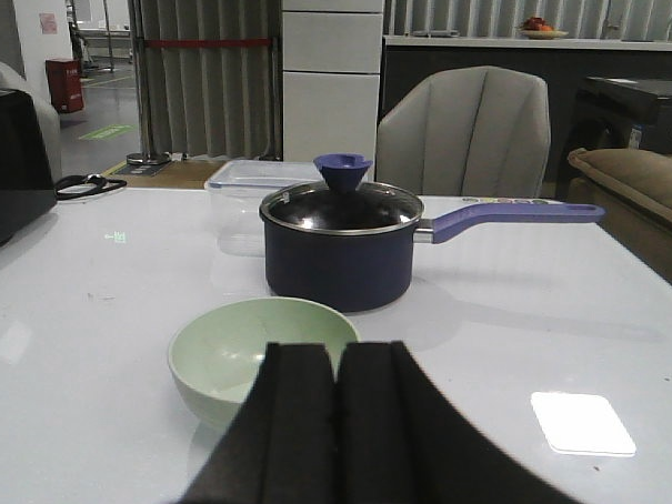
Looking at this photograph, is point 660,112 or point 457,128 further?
point 660,112

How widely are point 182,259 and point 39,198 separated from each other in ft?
0.793

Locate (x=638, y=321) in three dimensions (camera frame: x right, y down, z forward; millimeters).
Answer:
(302, 69, 560)

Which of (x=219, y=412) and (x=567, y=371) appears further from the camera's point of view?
(x=567, y=371)

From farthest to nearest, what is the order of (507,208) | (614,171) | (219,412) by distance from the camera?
(614,171), (507,208), (219,412)

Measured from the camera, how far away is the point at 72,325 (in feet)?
1.684

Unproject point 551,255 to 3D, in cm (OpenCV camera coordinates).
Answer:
(27.5, 0.5, 70.9)

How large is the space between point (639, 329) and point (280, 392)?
54.5 cm

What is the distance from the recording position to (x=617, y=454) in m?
0.384

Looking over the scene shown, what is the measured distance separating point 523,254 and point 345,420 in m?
0.661

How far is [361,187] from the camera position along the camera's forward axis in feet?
1.996

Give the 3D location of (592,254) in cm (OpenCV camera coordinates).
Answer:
(33.0, 0.3, 71.7)

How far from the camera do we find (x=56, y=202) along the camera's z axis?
2.552ft

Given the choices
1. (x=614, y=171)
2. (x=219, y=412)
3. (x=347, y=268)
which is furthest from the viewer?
(x=614, y=171)

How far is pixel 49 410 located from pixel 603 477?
1.265 ft

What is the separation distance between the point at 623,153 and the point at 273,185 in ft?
4.113

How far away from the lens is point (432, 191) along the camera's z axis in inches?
64.27

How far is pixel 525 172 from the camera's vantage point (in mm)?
1456

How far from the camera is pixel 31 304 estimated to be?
0.548 m

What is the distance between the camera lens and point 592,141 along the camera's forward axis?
2074mm

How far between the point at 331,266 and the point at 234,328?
11.8cm

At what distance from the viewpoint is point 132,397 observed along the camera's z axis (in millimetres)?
422

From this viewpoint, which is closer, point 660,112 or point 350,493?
point 350,493
